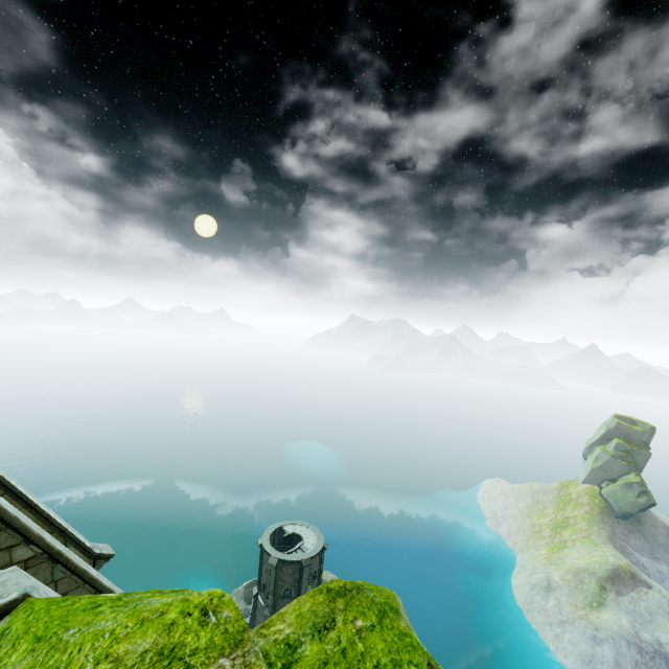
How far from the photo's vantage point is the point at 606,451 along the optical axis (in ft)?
213

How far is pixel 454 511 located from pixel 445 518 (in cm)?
286

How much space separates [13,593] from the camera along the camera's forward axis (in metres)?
5.12

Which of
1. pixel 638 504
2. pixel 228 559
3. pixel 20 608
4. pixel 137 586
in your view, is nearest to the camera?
pixel 20 608

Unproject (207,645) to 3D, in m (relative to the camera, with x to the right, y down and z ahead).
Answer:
(-0.52, 1.28, 1.38)

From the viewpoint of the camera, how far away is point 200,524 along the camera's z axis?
7562 centimetres

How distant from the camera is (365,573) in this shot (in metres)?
64.4

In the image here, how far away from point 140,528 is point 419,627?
59760 millimetres

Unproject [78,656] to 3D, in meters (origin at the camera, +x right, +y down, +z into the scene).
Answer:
(-1.02, 1.29, 1.34)

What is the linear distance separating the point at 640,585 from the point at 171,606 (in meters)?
70.3

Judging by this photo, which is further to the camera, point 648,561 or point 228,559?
point 228,559

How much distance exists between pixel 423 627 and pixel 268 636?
213ft

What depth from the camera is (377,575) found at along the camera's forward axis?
64312mm

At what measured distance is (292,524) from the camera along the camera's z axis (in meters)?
40.0

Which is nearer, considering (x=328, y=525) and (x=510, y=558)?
(x=510, y=558)

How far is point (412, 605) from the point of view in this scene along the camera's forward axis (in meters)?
53.5

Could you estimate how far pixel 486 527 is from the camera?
69.4m

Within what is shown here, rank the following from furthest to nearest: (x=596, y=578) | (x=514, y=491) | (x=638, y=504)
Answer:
(x=514, y=491) → (x=638, y=504) → (x=596, y=578)

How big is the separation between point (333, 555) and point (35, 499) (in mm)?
68791

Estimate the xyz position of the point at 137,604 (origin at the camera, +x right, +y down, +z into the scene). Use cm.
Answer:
(-99, 136, 169)

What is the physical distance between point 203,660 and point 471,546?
82017mm

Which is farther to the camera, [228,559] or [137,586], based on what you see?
[228,559]

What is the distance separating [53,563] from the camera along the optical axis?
895cm
